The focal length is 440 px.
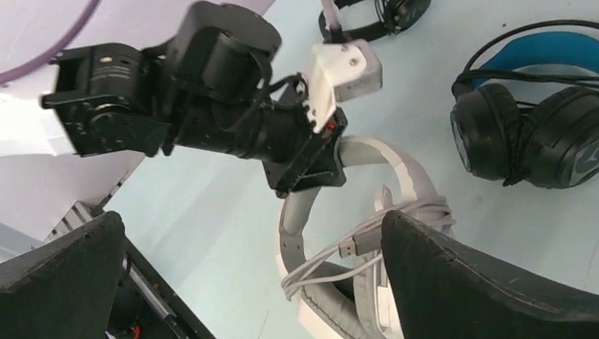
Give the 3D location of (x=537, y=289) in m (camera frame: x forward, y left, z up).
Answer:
(0.084, -0.043, -0.022)

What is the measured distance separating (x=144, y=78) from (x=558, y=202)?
0.426 metres

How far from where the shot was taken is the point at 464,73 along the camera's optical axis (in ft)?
1.751

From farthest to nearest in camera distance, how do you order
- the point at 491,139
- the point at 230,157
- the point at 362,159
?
1. the point at 230,157
2. the point at 491,139
3. the point at 362,159

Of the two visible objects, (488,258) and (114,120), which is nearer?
(488,258)

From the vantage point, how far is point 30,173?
28.96 inches

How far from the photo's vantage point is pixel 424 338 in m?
0.115

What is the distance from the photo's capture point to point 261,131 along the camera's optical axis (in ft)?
1.210

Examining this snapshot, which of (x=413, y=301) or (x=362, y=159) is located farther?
(x=362, y=159)

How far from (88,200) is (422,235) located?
858 mm

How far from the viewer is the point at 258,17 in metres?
0.328

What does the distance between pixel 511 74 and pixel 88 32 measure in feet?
2.131

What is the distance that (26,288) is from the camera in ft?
0.264

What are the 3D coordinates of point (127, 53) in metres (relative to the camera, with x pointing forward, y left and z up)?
(0.320, 0.133, 0.089)

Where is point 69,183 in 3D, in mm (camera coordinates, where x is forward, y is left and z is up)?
(797, 446, -27)

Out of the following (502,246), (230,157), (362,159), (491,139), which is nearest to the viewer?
(362,159)

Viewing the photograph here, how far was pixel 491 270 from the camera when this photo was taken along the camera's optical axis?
9.5 cm

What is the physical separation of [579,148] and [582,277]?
0.123m

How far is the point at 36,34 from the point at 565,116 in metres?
0.727

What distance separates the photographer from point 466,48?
24.41 inches

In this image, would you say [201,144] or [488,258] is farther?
[201,144]

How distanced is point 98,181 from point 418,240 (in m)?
0.842

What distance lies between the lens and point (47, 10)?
655 mm
